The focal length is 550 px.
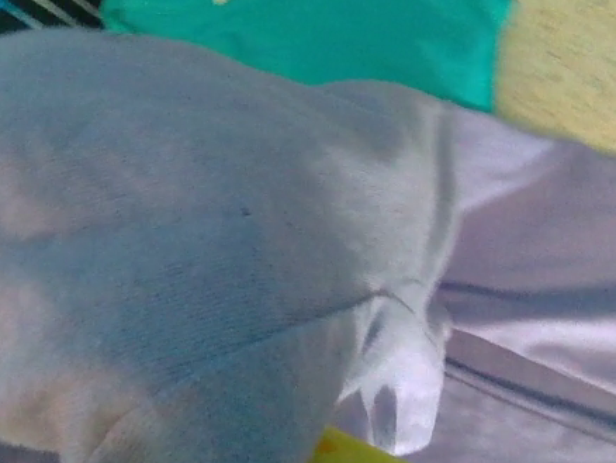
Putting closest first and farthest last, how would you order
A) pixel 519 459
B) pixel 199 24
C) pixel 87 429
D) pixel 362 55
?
pixel 87 429 < pixel 519 459 < pixel 362 55 < pixel 199 24

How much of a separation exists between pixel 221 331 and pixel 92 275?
0.019m

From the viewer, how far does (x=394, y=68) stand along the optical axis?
0.268m

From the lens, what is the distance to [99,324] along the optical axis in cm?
6.4

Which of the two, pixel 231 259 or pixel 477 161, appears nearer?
pixel 231 259

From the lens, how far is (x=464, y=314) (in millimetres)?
270

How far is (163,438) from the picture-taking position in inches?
2.31

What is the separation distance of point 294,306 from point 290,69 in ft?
0.770

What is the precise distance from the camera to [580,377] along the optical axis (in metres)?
0.251

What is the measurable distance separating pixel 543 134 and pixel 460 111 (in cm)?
5.0

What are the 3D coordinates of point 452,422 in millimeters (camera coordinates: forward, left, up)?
(266, -69, -92)

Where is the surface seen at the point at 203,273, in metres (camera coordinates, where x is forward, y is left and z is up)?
(0.071, 0.014, -0.006)

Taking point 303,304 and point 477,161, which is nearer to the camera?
point 303,304

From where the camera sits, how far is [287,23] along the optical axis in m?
0.299

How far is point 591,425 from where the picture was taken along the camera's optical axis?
0.805ft

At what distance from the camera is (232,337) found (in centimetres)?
6.7

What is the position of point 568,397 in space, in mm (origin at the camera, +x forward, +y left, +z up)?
(251, -115, -74)

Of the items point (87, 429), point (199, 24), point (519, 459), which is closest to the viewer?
point (87, 429)

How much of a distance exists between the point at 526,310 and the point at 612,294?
0.117ft

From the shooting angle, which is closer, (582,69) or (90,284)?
(90,284)

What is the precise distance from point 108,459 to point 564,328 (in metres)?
0.243

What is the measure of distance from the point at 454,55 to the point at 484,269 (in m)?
0.101

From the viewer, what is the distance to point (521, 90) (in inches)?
11.40
